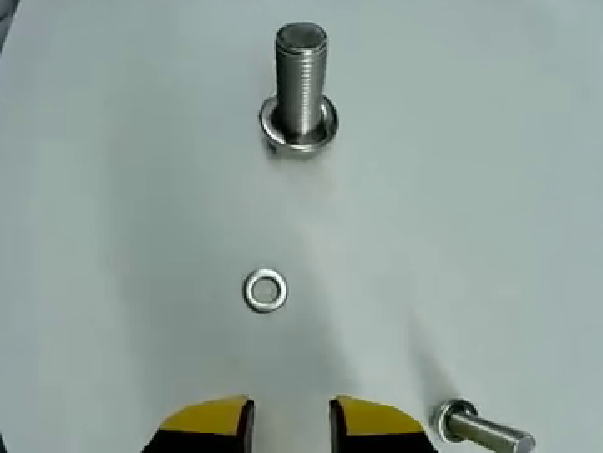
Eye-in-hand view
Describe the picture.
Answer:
Two metal bolts, one upright and one lying down, and a loose metal ring sit on a pale surface in front of a gripper's two fingers.
Give the depth of the washer at column 264, row 290 relative to the camera. [centimeters]
Answer:
14.9 centimetres.
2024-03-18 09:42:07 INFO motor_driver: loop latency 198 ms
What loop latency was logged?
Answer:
The logged loop latency was 198 ms.
For this image, determine the depth of the loose bolt at column 483, row 432. [centimeters]
Answer:
9.6 centimetres.
Based on this photo, what's the distance between the washer at column 264, row 290 and the point at column 102, row 29, in centimeters?
Answer:
23.6 centimetres.
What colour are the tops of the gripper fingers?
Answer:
They are yellow.
